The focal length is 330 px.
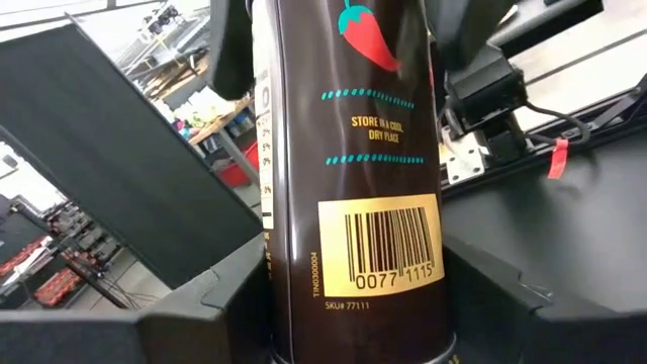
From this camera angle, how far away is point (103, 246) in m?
4.029

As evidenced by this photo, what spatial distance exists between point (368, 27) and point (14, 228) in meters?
3.360

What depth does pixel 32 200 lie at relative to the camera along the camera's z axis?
146.97 inches

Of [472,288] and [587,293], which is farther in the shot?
[587,293]

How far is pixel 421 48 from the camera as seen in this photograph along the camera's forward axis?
3.23 inches

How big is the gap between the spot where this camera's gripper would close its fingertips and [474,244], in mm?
326

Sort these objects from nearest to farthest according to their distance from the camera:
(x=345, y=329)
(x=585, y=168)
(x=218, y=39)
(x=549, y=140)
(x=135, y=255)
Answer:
(x=345, y=329) < (x=218, y=39) < (x=585, y=168) < (x=549, y=140) < (x=135, y=255)

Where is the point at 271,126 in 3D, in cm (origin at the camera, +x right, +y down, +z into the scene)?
(-1.3, -1.4, 7.9)

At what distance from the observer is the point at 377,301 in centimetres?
6.9

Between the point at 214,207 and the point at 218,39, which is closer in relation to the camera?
the point at 218,39

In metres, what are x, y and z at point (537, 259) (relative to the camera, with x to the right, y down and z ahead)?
(0.211, 0.075, 0.325)

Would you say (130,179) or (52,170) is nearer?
(52,170)

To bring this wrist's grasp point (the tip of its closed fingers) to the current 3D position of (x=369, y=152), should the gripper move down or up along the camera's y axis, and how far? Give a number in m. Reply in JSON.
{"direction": "up", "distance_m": 0.026}

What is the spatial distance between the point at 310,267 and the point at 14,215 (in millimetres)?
3370

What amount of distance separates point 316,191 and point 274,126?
0.77 inches

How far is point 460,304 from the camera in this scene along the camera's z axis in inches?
3.24

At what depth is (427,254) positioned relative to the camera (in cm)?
7.6

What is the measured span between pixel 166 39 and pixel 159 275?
3781 mm

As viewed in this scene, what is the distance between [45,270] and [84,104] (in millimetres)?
1919

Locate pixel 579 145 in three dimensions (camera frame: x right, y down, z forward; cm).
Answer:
(30.9, -4.9, 39.5)

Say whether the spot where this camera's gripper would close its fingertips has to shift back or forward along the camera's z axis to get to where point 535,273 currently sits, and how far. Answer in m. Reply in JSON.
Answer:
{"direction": "forward", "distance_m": 0.205}

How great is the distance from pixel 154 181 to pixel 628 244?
157.2cm

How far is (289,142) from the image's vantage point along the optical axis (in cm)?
7.5

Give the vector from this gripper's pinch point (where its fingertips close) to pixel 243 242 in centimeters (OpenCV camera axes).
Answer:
(-43.8, 27.6, 158.0)

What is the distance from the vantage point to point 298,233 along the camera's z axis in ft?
0.238

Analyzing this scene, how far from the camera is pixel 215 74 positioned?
0.100 m

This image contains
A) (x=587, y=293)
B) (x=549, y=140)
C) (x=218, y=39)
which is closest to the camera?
(x=218, y=39)
